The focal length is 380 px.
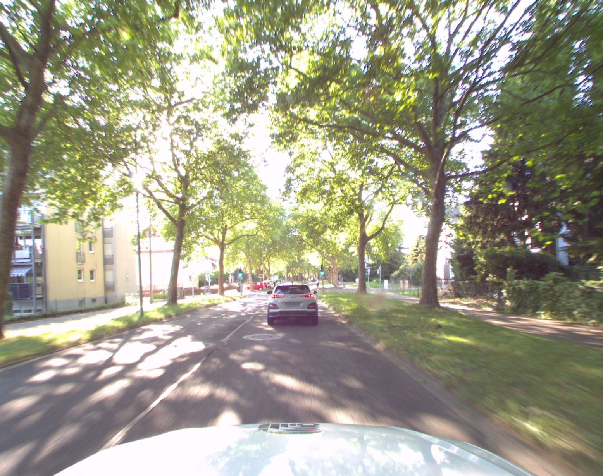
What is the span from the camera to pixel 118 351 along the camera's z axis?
8.30m

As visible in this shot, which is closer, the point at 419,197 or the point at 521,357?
the point at 521,357

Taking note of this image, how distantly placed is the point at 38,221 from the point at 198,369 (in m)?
12.1

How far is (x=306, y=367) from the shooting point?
6.64 m

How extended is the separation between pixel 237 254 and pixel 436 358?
56.3 meters

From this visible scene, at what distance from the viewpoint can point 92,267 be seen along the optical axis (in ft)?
115

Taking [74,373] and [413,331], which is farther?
[413,331]

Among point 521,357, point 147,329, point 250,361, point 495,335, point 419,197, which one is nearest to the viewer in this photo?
point 521,357

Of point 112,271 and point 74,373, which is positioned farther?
point 112,271

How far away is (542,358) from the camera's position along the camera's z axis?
19.9 feet

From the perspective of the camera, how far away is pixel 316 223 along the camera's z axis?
3476cm

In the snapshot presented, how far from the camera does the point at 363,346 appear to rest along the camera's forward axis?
866cm

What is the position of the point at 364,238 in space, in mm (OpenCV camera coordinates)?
(5173, 133, 31865)

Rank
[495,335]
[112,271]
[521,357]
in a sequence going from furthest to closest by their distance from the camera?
1. [112,271]
2. [495,335]
3. [521,357]

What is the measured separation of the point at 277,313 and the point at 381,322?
3480 millimetres

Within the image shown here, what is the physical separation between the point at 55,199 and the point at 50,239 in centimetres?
1707

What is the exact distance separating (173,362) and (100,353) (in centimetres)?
224

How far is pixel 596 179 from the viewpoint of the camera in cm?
1040

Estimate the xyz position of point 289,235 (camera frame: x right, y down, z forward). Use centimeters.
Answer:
(-199, -27, 5849)

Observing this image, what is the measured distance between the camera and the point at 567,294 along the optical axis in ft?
50.0

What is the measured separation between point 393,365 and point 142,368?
459cm

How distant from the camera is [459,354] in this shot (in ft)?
21.9

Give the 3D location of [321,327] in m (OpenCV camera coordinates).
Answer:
(0.64, 2.96, 12.32)
